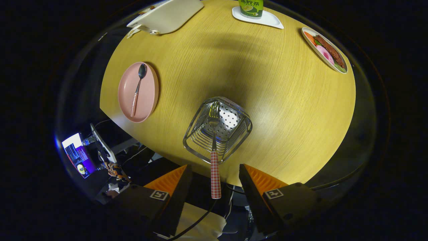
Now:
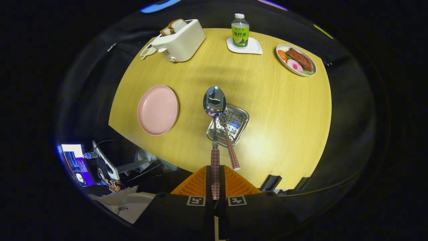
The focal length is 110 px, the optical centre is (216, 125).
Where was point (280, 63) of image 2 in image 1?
[308, 46]
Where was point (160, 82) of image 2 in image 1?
[142, 57]
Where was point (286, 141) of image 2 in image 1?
[293, 149]
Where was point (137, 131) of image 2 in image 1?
[123, 115]
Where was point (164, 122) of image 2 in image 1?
[143, 106]
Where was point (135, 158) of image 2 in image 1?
hidden
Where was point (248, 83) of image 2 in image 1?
[261, 60]
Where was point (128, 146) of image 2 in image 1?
hidden
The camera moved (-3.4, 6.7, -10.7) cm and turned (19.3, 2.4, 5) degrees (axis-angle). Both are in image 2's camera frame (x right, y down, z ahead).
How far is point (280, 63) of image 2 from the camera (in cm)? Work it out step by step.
In image 1: (308, 46)
Lens distortion: too large to triangulate
Depth ≈ 31.8 cm
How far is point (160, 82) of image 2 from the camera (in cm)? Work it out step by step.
In image 1: (142, 57)
Lens distortion: too large to triangulate
Depth ≈ 39.6 cm
